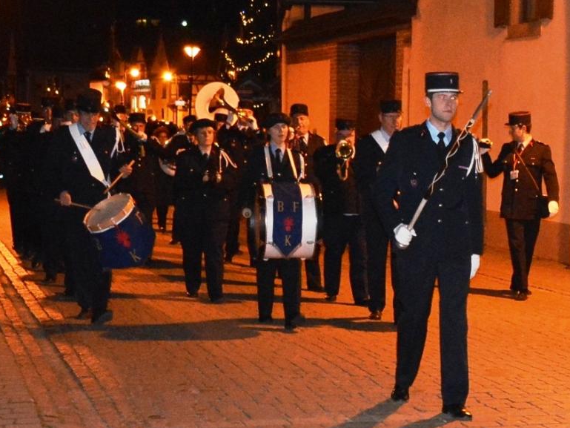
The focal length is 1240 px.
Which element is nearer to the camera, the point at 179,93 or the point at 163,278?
the point at 163,278

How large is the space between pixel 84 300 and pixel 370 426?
15.7ft

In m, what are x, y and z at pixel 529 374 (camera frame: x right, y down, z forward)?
(1.77, 1.16, 9.12)

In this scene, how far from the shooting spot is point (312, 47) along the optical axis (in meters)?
26.6

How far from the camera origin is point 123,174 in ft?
37.2

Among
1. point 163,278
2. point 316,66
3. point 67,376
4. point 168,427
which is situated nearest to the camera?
point 168,427

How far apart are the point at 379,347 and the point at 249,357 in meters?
1.17

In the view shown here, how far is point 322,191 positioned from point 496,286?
2.63 metres

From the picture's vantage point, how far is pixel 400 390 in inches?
321

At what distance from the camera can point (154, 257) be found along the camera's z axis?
17.3 m

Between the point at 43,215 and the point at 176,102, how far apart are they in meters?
25.4

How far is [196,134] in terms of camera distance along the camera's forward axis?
12.9 m

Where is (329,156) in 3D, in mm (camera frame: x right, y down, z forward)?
(462, -602, 12974)

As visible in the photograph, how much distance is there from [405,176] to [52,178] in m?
4.58

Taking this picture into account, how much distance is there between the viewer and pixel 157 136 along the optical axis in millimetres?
20372

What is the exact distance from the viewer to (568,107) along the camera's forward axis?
16322mm

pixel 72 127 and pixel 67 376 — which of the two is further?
pixel 72 127

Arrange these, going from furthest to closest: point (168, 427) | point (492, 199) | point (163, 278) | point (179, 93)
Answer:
point (179, 93), point (492, 199), point (163, 278), point (168, 427)

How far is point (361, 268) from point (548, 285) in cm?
282

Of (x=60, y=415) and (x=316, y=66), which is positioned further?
(x=316, y=66)

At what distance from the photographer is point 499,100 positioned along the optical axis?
18330mm

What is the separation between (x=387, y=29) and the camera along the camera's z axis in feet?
73.7

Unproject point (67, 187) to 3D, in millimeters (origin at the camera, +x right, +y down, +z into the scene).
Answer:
(-1999, -245, 11344)
